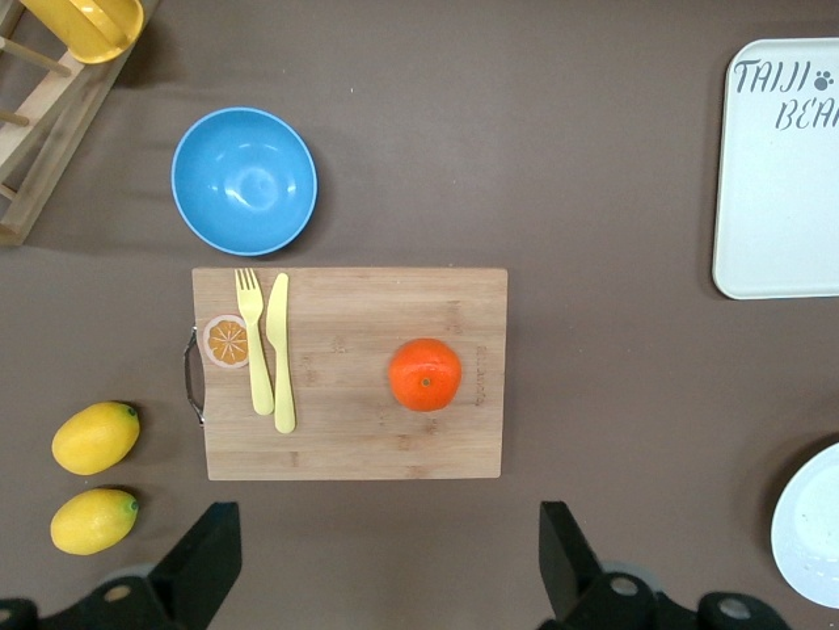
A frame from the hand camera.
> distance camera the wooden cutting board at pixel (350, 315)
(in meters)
Approx. 0.533 meters
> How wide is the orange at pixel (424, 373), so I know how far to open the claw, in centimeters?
Approx. 7.1 centimeters
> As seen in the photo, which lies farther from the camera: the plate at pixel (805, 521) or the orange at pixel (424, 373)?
The plate
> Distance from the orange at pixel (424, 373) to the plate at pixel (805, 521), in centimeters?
Approx. 50.3 centimeters
